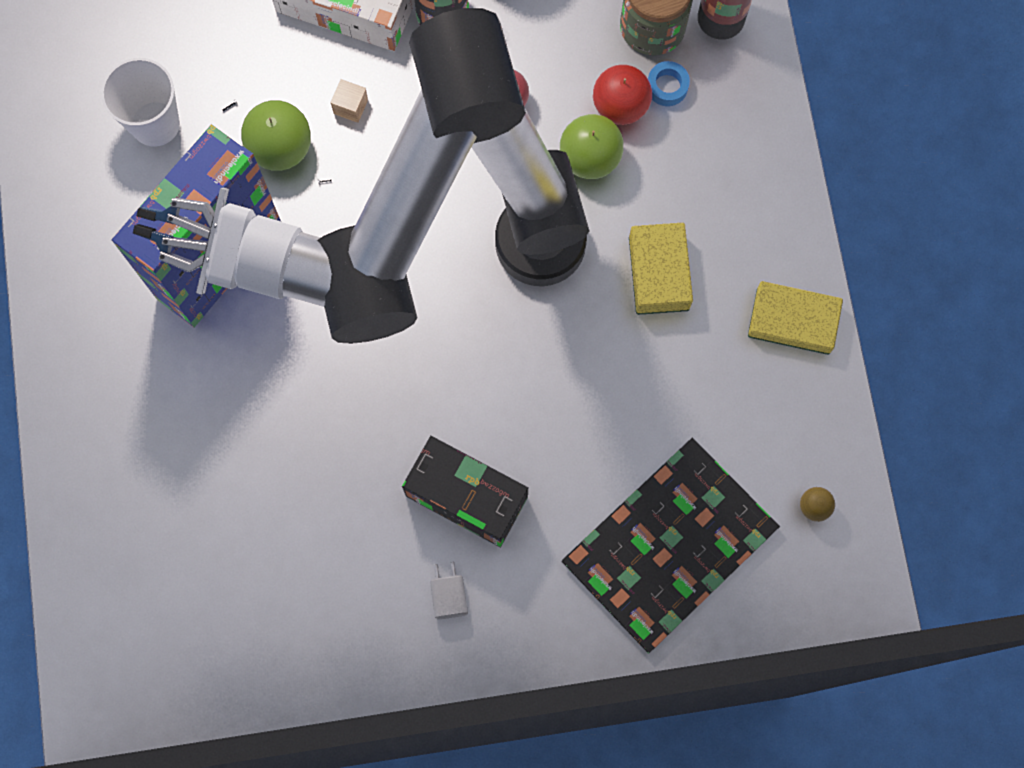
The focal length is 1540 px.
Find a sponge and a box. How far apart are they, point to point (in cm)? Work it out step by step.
Sponge: at (795, 317), depth ≈ 180.4 cm
Box: at (465, 491), depth ≈ 170.9 cm
Difference across the image ≈ 43.1 cm
Depth difference = 180.4 - 170.9 = 9.5 cm
Straight-line distance = √(difference across the image² + depth difference²) = √(43.1² + 9.5²) = 44.1 cm
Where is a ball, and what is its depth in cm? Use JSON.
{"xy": [817, 504], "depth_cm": 173.9}
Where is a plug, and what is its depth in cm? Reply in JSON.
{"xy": [448, 595], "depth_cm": 172.9}
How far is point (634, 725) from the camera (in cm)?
264.5
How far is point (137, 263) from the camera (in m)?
1.65
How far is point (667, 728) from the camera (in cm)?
264.4
